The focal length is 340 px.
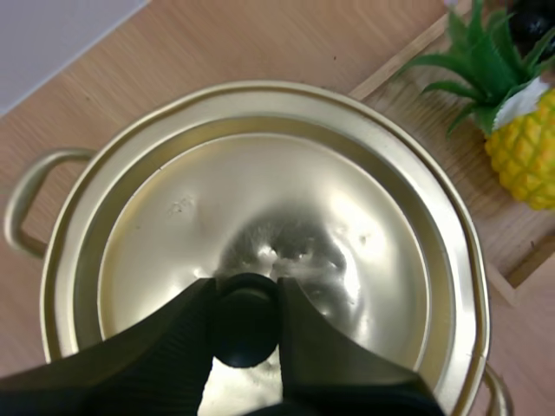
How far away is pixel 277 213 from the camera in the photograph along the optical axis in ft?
0.496

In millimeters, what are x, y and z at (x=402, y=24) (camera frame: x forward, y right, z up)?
(264, 94, 143)

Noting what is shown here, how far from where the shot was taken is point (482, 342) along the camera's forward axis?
0.137m

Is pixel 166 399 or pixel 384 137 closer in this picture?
pixel 166 399

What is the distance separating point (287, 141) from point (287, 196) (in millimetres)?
25

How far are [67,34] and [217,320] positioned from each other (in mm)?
274

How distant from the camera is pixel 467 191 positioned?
9.38 inches

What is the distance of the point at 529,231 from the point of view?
0.235 meters

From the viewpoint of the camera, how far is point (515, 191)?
0.660 feet

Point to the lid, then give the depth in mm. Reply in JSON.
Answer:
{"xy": [294, 208], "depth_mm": 151}

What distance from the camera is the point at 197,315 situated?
10.3 centimetres

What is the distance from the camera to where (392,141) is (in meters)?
0.143

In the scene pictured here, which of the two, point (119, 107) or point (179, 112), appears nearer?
point (179, 112)

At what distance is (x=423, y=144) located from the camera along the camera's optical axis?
24.3 centimetres

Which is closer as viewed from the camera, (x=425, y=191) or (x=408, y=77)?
(x=425, y=191)

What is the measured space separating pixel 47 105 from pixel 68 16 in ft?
0.244

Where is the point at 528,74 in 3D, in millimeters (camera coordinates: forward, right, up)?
(191, 140, 75)

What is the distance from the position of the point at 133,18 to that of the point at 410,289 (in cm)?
28.1
